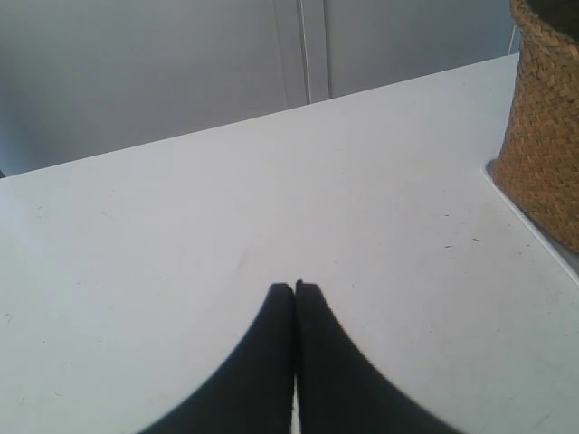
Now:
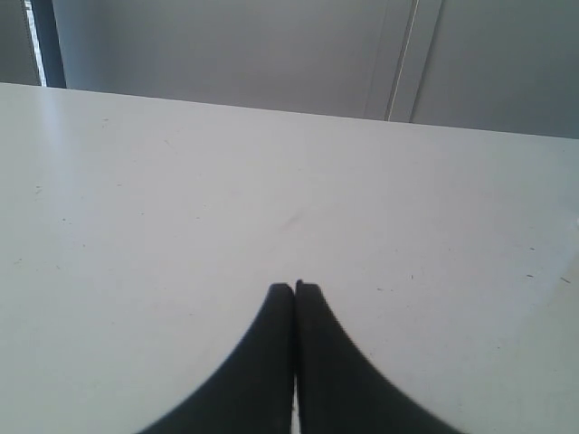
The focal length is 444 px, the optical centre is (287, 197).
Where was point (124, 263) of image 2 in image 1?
[112, 372]
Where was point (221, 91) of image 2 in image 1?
[138, 106]
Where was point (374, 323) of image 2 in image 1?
hidden
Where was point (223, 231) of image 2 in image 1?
[186, 303]
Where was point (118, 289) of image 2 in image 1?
[116, 402]
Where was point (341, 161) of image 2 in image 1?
[270, 174]
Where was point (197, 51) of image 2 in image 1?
[98, 77]
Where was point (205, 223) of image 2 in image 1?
[168, 300]
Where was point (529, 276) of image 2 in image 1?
[447, 247]
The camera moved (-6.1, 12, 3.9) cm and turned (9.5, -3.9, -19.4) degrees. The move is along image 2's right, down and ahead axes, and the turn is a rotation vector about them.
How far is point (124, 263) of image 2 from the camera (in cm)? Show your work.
Match in image 1: (112, 372)
Lens distortion: small
With the camera's turn undone = (112, 372) rotated by (-9.5, 3.9, 19.4) degrees = (73, 387)
Shift in y = 387 - 263 = 124 px
Pixels from centre = 387 - 197 = 190 px
Depth = (focal length · move down - pixels from centre · move ahead) / shift = (444 · 12 - 190 · 3.9) / 124 = (5328 - 741) / 124 = 4587 / 124 = 37.0 cm
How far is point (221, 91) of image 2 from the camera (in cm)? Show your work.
Match in image 1: (138, 106)
Lens distortion: small
With the camera's turn undone = (138, 106) rotated by (-9.5, 3.9, 19.4) degrees = (199, 143)
Shift in y = 143 - 91 = 52 px
Pixels from centre = 143 - 197 = -54 px
Depth = (focal length · move down - pixels from centre · move ahead) / shift = (444 · 12 - (-54) · 3.9) / 52 = (5328 - (-210.6)) / 52 = 5538.6 / 52 = 106.5 cm
